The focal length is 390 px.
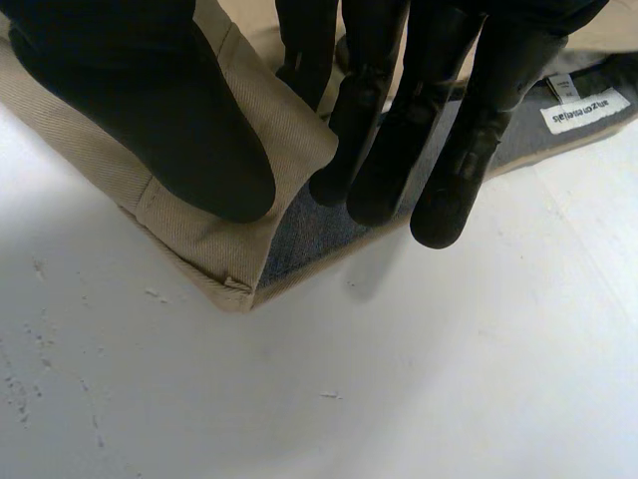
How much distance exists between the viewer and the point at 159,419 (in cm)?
11.3

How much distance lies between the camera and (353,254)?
5.99 inches

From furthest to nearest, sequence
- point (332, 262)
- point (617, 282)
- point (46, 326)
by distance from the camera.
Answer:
point (617, 282) > point (332, 262) > point (46, 326)

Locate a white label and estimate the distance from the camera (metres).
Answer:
(582, 110), 0.243 metres

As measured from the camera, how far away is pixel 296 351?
0.132m

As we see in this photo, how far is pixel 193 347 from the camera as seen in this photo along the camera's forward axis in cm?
12.1

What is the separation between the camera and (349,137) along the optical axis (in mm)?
132

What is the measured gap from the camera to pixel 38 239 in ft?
0.380

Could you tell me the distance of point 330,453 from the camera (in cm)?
12.7

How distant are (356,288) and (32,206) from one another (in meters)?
0.109

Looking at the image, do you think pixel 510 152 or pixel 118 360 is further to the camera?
pixel 510 152

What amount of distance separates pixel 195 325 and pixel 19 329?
0.047 meters

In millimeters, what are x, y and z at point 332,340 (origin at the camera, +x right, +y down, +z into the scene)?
(6, 37, 138)

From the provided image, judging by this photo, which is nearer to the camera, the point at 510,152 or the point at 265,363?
the point at 265,363

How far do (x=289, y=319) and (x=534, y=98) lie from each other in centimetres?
20.2

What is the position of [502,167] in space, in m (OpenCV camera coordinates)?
(0.097, -0.036, 0.203)

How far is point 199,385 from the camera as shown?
0.119 metres

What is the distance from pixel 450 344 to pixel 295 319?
0.214 feet
